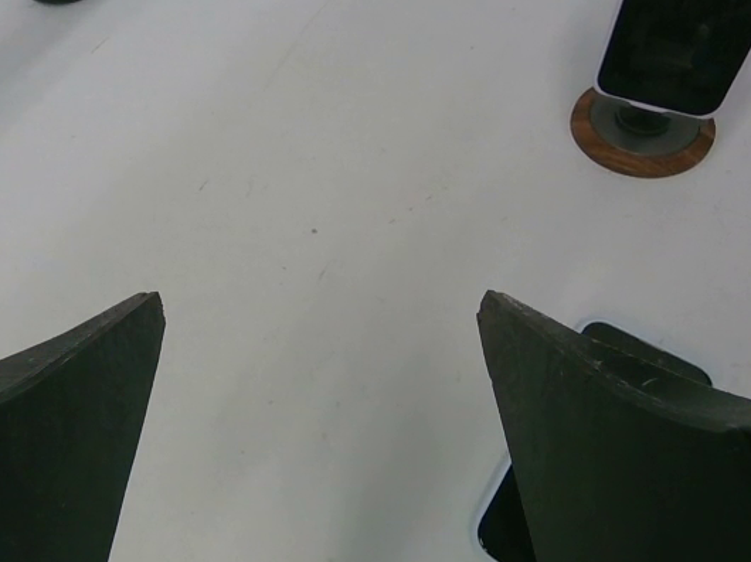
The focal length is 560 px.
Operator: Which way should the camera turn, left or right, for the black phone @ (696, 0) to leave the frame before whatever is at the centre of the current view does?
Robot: left
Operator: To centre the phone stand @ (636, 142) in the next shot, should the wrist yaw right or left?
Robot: right
